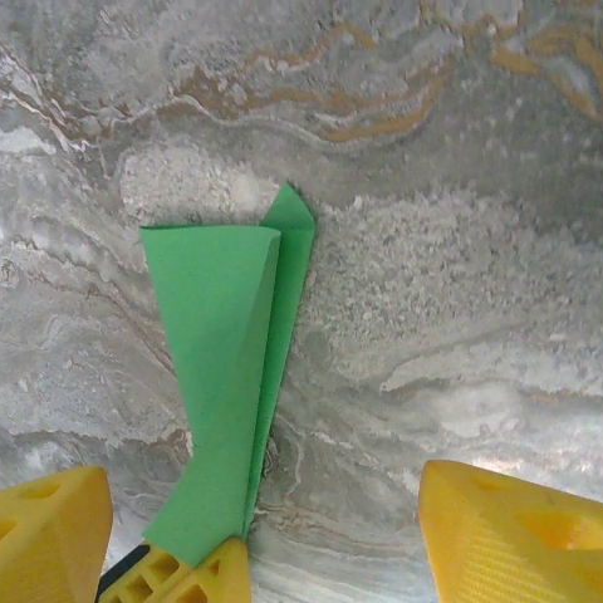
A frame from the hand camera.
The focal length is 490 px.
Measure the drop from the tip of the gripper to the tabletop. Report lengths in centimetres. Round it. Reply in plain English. The fingertips are 6 cm off the tabletop.
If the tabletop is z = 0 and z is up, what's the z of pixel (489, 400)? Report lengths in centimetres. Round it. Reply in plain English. Pixel (489, 400) is 0 cm above the tabletop.
